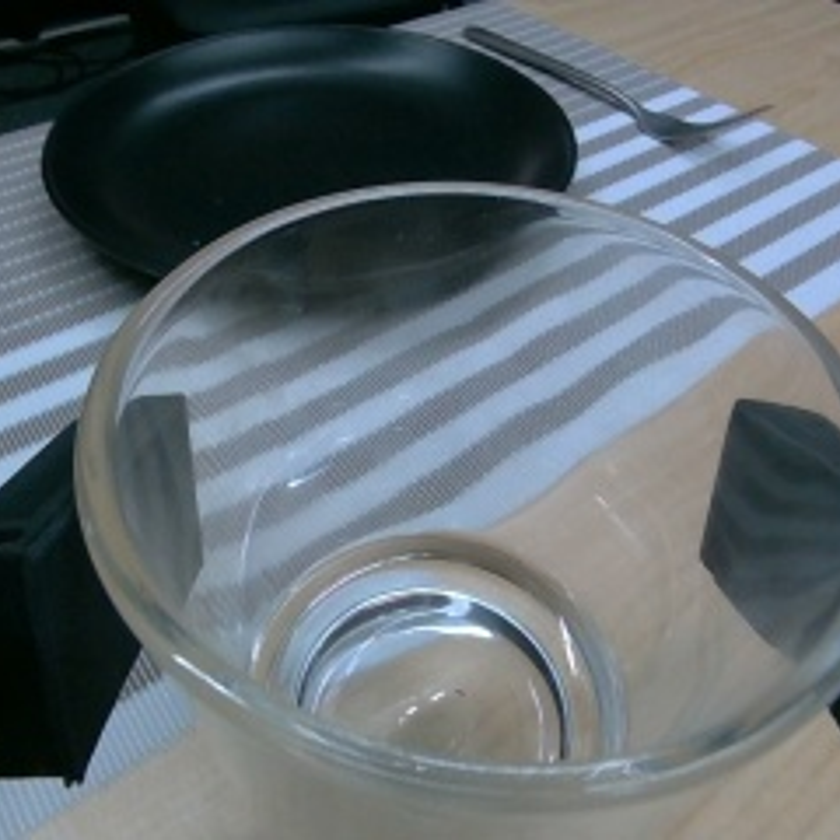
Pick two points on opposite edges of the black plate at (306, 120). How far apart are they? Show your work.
True size ~ 21.0 cm
Edges: (48, 185), (534, 82)
Size in the image = sqrt((534 - 48)**2 + (185 - 82)**2) = 497 px
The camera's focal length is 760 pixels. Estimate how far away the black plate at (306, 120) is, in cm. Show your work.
Distance from the camera = focal length * true size / size in the image = 760 * 21.0 / 497 = 32.1 cm
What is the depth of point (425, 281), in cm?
11.6
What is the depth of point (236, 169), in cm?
32.4
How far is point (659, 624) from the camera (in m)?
0.114
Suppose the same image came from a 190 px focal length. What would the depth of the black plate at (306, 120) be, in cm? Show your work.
Distance from the camera = focal length * true size / size in the image = 190 * 21.0 / 497 = 8.0 cm
